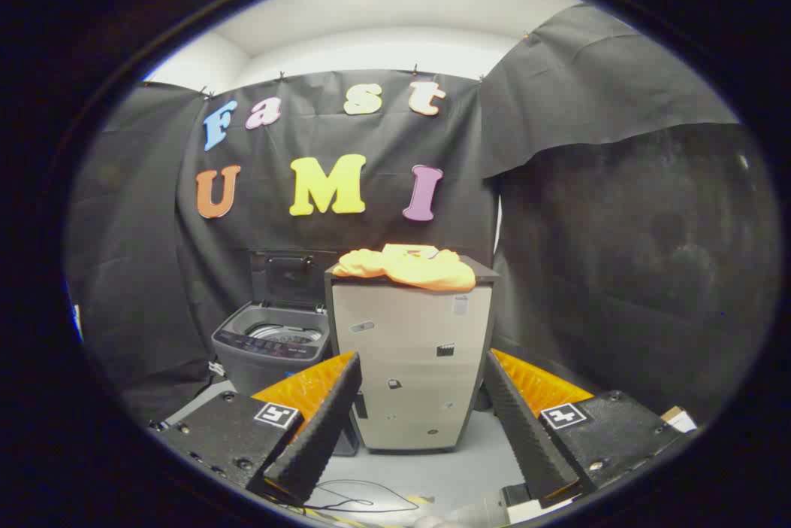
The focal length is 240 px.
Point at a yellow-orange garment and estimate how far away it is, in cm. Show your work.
Pixel: (439, 273)
Endpoints: (340, 260), (473, 273)
Span in the image = √((473 - 340)² + (273 - 260)²) = 134 px
Actual span ≈ 28.5 cm
Distance = focal length × actual span / span in the image = 240 × 28.5 / 134 = 51.0 cm
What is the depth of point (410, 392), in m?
0.545
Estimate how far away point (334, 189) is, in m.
1.007
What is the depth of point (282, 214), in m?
0.981
